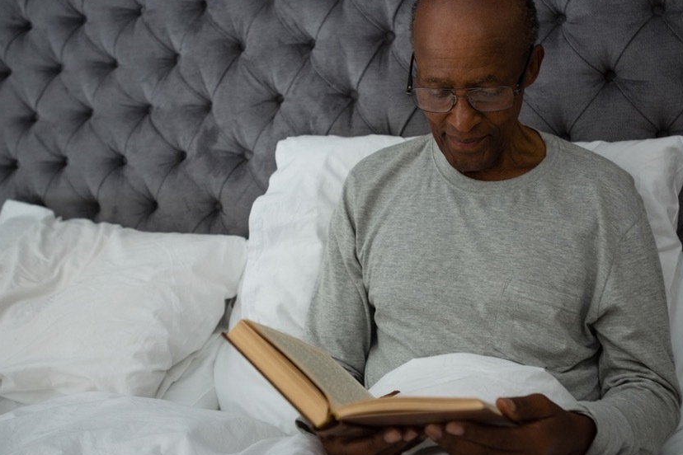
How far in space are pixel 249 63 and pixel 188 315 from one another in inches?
22.2

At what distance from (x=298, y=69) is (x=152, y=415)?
787 mm

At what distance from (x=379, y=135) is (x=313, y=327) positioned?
43cm

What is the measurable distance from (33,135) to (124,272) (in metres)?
0.57

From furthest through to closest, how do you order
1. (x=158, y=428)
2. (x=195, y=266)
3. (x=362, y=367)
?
(x=195, y=266)
(x=362, y=367)
(x=158, y=428)

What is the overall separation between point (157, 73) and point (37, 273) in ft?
1.66

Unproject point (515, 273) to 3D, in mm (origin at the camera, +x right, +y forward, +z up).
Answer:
(245, 969, -64)

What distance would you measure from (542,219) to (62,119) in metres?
1.20

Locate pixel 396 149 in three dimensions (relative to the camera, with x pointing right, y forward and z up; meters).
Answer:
(0.09, 1.15, 0.13)

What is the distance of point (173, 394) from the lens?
4.12 ft

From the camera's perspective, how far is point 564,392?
0.87 meters

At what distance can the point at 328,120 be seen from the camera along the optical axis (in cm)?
144

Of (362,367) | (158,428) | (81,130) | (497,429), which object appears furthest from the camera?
(81,130)

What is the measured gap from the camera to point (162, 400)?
1077 millimetres

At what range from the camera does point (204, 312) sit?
130cm

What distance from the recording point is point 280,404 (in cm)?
112

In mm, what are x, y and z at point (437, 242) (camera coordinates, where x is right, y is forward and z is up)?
(142, 1025, -22)

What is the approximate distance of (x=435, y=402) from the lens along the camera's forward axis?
0.62 m

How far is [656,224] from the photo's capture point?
1.10 meters

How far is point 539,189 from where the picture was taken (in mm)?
997

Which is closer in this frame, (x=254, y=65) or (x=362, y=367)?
(x=362, y=367)

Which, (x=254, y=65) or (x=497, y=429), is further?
(x=254, y=65)

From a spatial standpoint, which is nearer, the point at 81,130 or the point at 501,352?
the point at 501,352
